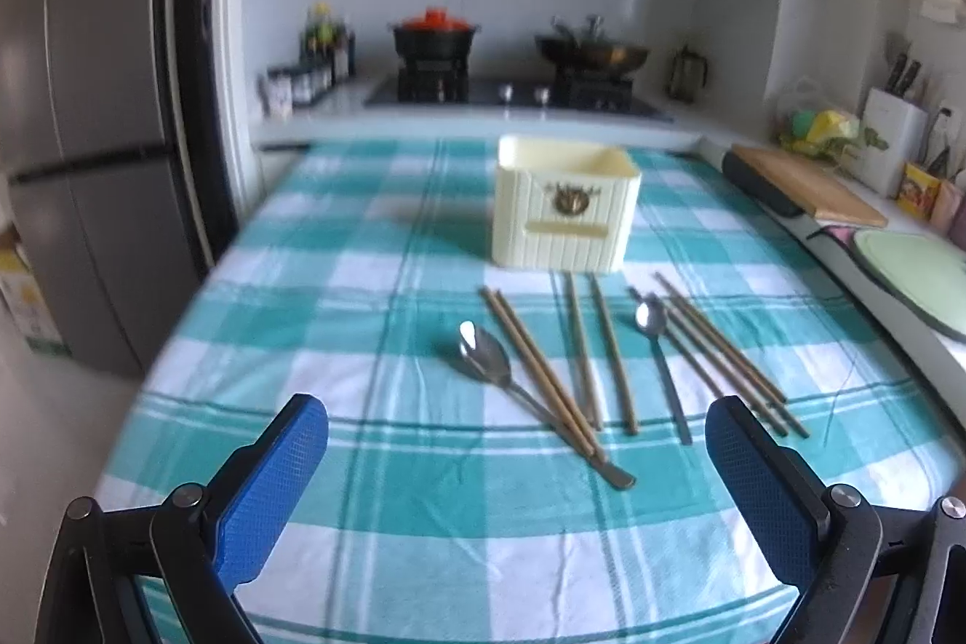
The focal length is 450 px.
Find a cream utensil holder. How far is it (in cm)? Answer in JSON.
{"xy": [564, 201], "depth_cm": 48.1}
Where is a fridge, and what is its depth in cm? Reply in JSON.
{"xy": [145, 151], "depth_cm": 73.7}
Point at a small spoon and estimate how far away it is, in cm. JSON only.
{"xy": [480, 348], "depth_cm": 39.0}
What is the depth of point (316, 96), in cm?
98.6
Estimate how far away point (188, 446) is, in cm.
27.3
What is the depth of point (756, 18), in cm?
97.2
